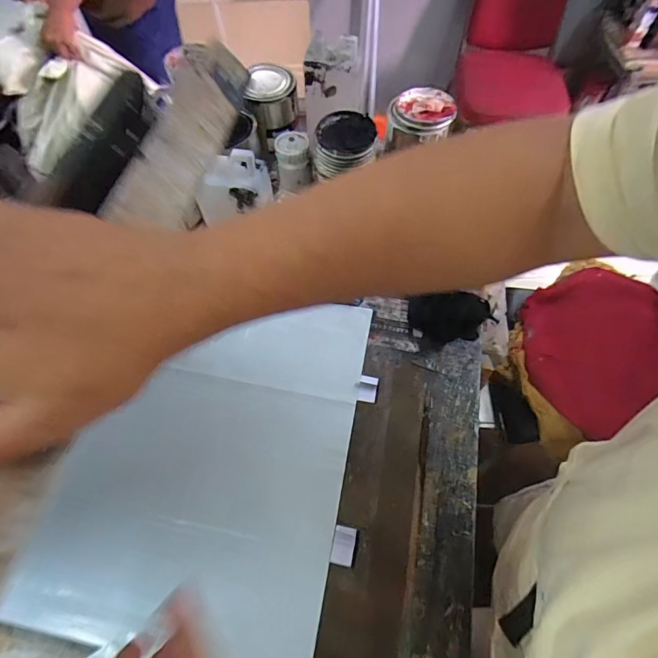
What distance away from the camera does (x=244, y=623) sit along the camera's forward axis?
48.9cm

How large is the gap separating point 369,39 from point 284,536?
196.0 centimetres

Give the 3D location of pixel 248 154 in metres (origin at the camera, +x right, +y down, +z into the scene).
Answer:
(-0.102, -0.222, 0.524)

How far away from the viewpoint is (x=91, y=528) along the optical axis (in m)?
0.516

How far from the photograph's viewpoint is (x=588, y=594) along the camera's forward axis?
0.870ft

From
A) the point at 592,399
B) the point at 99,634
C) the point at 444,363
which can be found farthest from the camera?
the point at 592,399

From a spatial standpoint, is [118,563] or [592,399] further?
[592,399]

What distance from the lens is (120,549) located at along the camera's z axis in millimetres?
518

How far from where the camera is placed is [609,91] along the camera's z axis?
6.118 ft

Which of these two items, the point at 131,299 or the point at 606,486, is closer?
the point at 131,299

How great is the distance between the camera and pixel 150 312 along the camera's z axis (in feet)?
0.610

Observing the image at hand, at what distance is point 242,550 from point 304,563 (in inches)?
3.19

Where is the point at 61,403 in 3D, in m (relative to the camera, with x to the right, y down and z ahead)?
(-0.107, 0.030, 0.164)

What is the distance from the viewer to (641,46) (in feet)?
5.181

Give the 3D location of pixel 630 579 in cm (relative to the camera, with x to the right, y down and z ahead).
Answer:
(17.3, 14.4, 23.6)

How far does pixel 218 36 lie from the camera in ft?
6.528

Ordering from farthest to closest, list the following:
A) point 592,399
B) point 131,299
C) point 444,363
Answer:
point 592,399
point 444,363
point 131,299

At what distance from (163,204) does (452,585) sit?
1.713 ft

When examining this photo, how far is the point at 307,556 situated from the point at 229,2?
7.363 feet

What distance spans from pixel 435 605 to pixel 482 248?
1.487ft

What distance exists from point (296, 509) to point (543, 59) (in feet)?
7.034

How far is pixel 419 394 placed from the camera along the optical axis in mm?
622
